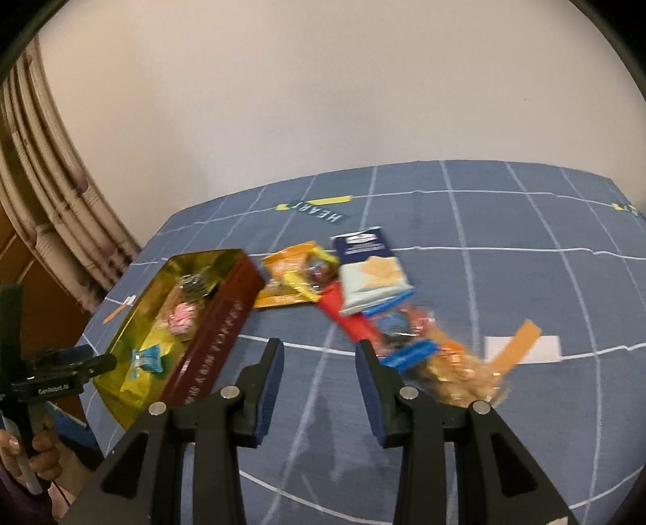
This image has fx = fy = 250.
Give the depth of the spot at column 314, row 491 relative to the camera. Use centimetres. Around 12.6 centimetres.
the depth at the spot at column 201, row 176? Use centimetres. Around 57.8 centimetres.
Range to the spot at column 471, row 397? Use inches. Around 4.9 inches.
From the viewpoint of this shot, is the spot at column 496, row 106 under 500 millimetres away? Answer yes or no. Yes.
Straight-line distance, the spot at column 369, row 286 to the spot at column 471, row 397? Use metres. Around 0.119 metres.
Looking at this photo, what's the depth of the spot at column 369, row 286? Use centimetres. Around 20.1 centimetres.
